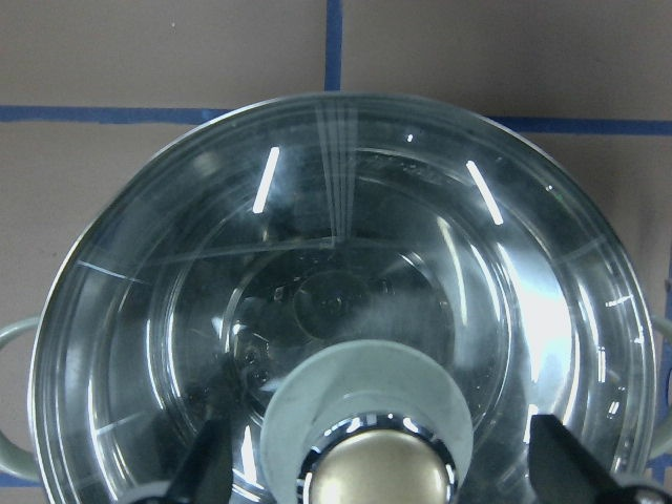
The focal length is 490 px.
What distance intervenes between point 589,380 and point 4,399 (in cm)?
34.4

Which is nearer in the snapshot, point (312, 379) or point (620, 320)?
point (312, 379)

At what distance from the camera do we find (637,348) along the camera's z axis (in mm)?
193

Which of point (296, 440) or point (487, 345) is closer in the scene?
point (296, 440)

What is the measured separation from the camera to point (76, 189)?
0.302 meters

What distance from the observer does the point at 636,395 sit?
0.196 m

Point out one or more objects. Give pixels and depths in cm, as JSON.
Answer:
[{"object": "brassy metal knob", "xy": [377, 478], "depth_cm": 13.2}]

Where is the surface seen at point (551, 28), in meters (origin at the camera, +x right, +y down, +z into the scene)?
(0.134, -0.142, 0.309)

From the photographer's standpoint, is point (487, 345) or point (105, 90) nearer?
point (487, 345)

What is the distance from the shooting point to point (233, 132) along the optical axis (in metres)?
0.182

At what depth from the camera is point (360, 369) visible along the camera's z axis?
0.515ft

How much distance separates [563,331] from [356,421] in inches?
4.78

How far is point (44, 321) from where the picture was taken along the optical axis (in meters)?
0.176

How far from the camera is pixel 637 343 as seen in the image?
0.631ft

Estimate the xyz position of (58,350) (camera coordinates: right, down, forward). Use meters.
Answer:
(-0.105, 0.037, 0.180)

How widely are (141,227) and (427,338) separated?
17.6cm

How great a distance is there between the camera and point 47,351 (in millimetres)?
179

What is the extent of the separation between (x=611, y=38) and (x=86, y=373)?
353mm
